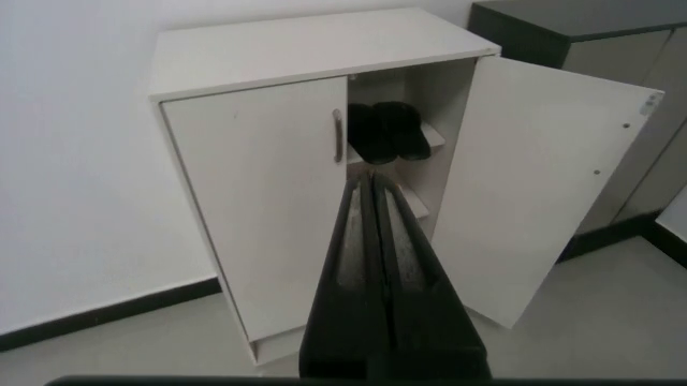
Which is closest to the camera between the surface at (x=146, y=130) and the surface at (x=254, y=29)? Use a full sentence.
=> Weighing the surface at (x=146, y=130) against the surface at (x=254, y=29) for camera distance, the nearer is the surface at (x=254, y=29).
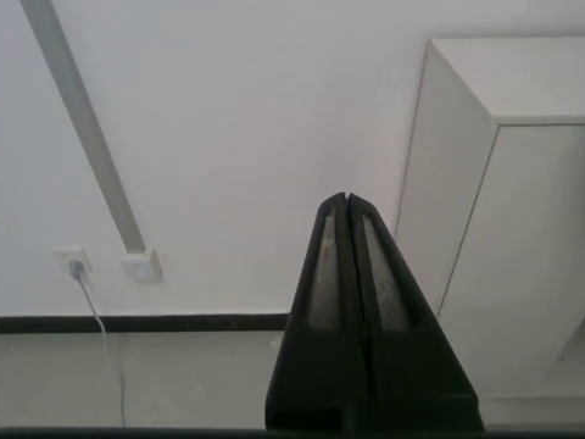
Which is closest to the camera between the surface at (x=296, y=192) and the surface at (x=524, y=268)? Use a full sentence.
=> Weighing the surface at (x=296, y=192) against the surface at (x=524, y=268) for camera distance, the nearer is the surface at (x=524, y=268).
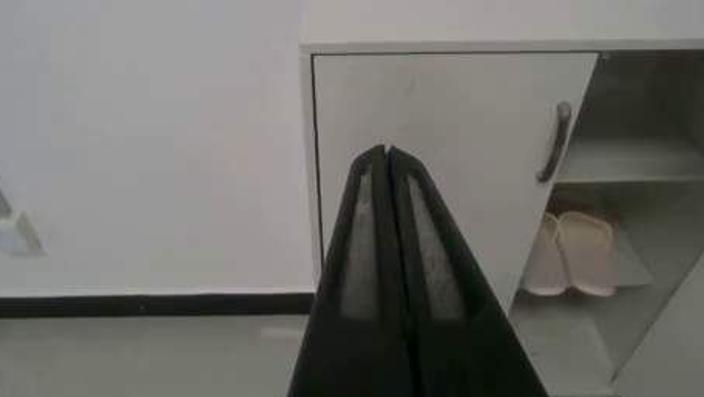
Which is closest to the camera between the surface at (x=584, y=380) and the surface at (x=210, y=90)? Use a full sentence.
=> Weighing the surface at (x=584, y=380) against the surface at (x=210, y=90) for camera distance, the nearer is the surface at (x=210, y=90).
